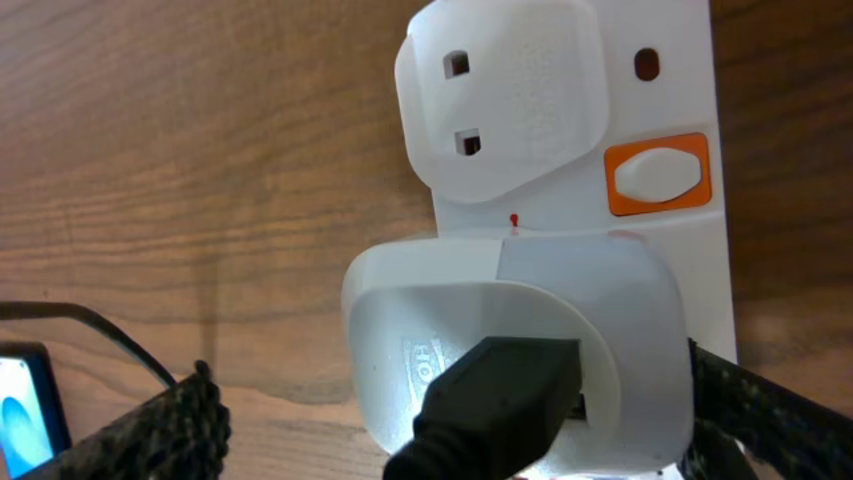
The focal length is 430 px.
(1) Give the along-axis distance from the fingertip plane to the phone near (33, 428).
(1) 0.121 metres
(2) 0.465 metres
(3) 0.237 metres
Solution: (1) 0.121 metres
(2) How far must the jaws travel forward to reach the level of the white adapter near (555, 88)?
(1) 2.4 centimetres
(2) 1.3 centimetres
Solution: (1) 2.4 centimetres
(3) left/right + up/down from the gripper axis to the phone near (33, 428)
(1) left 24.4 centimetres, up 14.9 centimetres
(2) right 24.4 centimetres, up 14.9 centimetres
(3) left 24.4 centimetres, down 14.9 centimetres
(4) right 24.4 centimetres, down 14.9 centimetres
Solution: (3) left 24.4 centimetres, down 14.9 centimetres
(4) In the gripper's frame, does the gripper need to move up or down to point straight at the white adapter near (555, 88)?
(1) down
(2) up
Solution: (2) up
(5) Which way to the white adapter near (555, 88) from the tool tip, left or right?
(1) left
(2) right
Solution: (2) right
